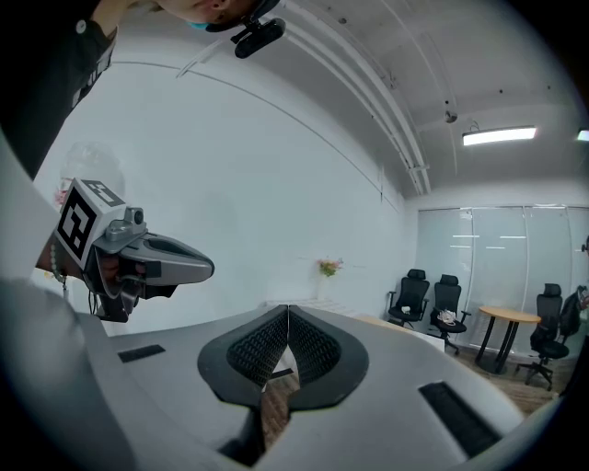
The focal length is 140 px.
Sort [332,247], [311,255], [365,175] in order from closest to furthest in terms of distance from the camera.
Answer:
[311,255] → [332,247] → [365,175]

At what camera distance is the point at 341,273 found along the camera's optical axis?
125.3cm

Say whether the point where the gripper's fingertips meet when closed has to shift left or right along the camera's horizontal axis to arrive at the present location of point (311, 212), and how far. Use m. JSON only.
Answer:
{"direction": "right", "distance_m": 0.138}

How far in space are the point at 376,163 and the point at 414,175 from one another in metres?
0.787

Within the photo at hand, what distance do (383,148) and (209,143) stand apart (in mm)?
2551

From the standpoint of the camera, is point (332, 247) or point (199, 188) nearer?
point (199, 188)

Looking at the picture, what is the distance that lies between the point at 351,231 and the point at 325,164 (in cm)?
68.2

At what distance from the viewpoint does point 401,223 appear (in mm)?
2272

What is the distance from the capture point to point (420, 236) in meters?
2.109

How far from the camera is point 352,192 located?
133.4 centimetres

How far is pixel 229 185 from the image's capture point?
2.348 ft

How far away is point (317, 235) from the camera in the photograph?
1.079 metres

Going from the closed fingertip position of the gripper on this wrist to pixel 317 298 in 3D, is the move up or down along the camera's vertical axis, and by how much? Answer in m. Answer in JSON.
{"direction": "down", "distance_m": 0.457}

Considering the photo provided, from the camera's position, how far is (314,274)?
3.481ft

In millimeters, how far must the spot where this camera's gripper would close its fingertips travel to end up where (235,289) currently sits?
754

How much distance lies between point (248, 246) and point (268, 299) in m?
0.372

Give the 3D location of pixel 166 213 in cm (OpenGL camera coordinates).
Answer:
(-63.4, 10.7, -54.0)

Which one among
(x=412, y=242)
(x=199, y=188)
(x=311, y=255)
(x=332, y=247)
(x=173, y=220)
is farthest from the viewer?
(x=412, y=242)

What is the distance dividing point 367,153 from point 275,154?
1440 millimetres

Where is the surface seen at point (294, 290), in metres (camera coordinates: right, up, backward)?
(-0.001, -0.393, -0.956)

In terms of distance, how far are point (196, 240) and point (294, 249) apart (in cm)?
61.1

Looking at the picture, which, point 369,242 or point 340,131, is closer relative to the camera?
point 340,131

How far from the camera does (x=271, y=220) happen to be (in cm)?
86.1

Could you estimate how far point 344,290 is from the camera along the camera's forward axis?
128.6 centimetres

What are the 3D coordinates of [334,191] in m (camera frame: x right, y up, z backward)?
(0.360, 0.391, -1.185)

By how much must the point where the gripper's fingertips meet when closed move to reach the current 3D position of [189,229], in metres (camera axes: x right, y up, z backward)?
(-0.526, 0.083, -0.501)
